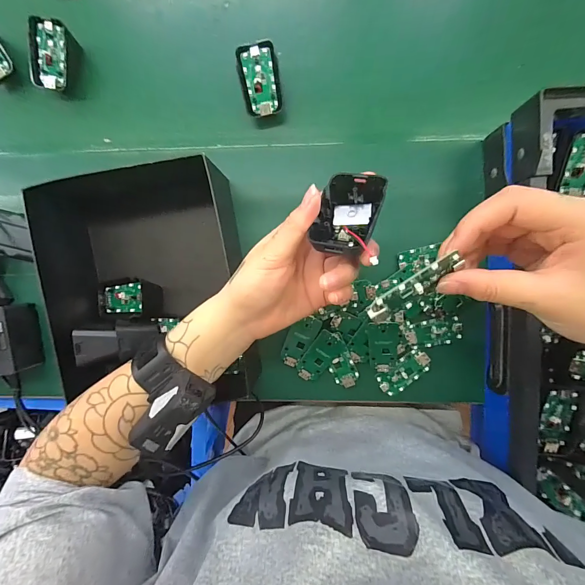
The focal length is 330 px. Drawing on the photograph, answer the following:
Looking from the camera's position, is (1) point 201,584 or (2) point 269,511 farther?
(2) point 269,511

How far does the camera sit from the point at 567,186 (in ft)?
1.087

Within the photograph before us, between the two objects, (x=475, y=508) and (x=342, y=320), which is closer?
(x=475, y=508)

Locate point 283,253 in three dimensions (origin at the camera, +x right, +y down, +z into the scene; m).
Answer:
(-0.006, -0.028, 0.233)

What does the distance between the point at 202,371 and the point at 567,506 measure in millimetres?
358

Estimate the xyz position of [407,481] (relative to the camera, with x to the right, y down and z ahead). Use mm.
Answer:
(90, 148, 258)

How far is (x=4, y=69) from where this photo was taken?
1.263 ft

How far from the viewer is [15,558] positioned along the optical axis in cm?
20.5

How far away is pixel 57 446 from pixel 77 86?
40.4cm

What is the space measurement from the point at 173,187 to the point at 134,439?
28.3cm

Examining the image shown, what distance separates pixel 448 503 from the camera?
0.758 ft

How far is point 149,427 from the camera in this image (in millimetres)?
235

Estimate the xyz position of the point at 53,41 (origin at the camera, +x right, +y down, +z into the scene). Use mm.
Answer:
(-270, -283, 371)

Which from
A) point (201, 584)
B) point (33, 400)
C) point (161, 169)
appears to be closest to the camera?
point (201, 584)

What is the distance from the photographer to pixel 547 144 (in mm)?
279

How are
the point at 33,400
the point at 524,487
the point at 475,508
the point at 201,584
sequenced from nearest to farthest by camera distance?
1. the point at 201,584
2. the point at 475,508
3. the point at 524,487
4. the point at 33,400

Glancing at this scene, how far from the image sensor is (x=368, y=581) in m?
0.188

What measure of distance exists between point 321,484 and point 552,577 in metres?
0.136

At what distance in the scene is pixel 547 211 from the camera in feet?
0.561

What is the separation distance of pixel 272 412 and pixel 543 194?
0.389 metres

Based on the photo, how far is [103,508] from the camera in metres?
0.255

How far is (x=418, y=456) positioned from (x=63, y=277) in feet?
1.319

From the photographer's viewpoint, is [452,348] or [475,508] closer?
[475,508]
